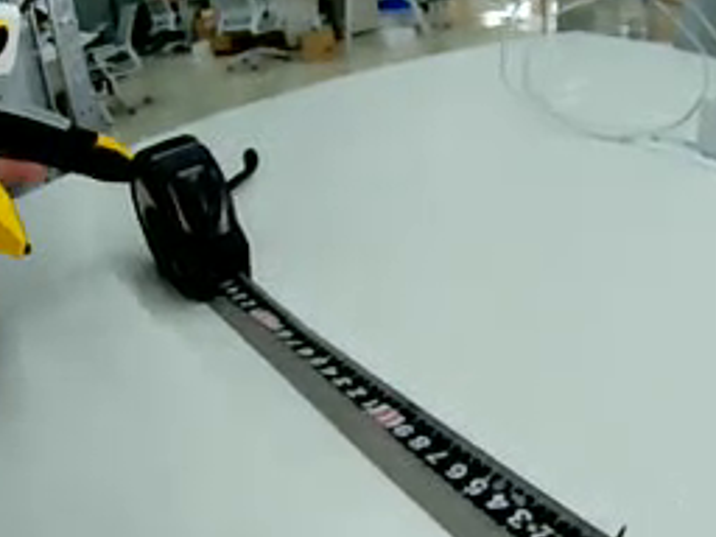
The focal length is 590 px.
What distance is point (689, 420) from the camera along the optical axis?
0.206 metres

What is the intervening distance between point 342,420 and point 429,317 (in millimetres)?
79

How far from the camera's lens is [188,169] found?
32.4 centimetres

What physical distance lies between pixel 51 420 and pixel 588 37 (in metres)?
0.954

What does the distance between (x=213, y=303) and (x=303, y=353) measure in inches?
3.34

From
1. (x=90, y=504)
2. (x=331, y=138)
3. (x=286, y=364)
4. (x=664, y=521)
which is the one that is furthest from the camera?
(x=331, y=138)

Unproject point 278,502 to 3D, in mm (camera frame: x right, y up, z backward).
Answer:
(-30, -84, -203)

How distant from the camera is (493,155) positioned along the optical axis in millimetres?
462

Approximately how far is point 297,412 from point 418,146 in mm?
310

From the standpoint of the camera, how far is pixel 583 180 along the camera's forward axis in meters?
0.406

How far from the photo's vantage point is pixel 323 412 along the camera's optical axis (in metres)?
0.241

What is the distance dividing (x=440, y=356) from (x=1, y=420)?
0.765 ft

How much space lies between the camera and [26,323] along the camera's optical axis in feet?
1.163

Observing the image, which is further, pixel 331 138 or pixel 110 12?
pixel 110 12

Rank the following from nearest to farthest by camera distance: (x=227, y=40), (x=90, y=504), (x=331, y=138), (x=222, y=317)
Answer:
(x=90, y=504) → (x=222, y=317) → (x=331, y=138) → (x=227, y=40)

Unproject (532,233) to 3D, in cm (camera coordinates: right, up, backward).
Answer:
(10.4, 2.2, -34.5)

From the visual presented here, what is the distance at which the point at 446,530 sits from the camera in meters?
0.185

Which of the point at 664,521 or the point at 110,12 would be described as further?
the point at 110,12

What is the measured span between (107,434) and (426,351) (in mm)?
151

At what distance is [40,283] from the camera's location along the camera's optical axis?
1.311 feet

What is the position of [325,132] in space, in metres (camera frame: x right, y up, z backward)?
(-0.032, 0.132, -0.566)

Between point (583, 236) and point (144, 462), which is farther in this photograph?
point (583, 236)

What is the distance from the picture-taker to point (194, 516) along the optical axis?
201 millimetres
